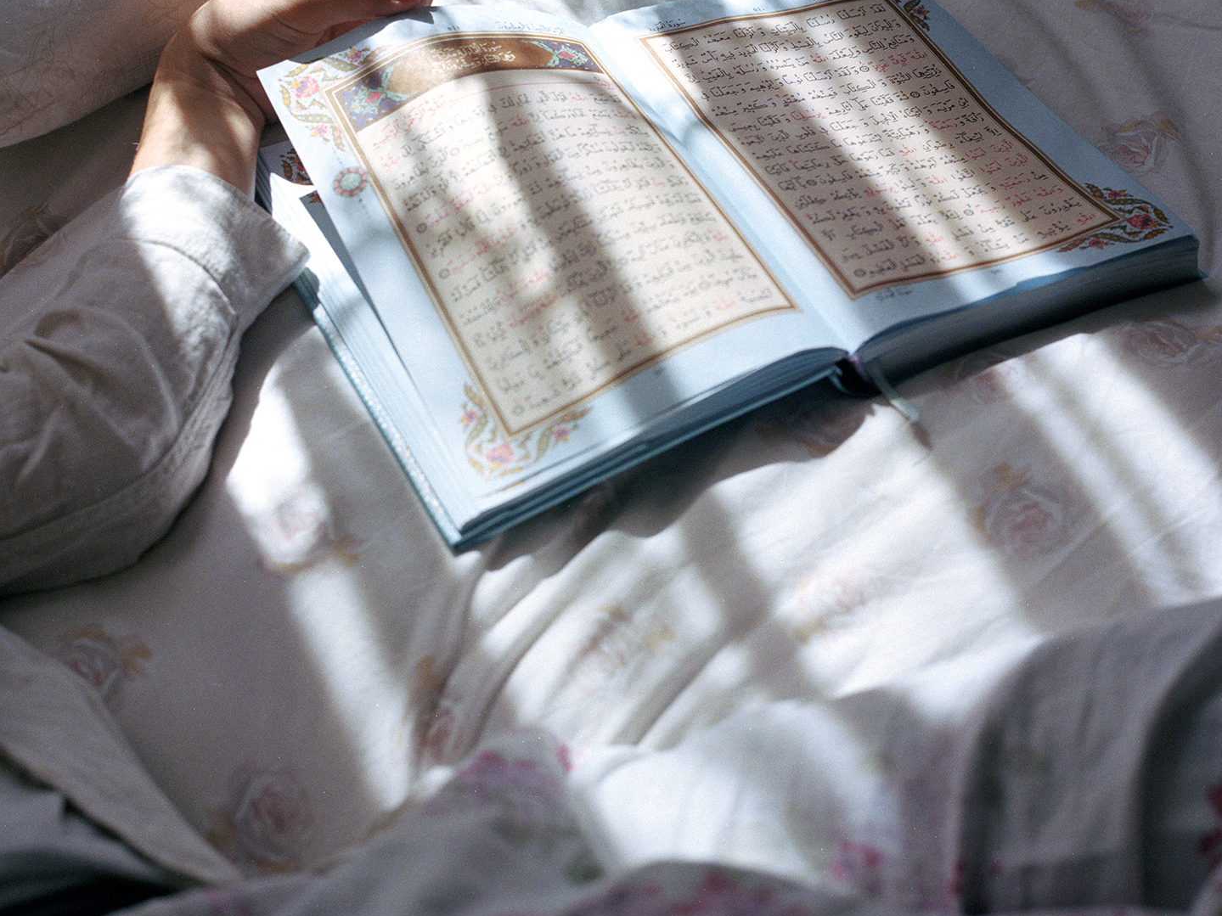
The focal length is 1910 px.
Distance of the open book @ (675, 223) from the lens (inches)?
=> 30.9
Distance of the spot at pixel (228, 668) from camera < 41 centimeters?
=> No.
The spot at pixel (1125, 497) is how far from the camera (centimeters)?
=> 73.7
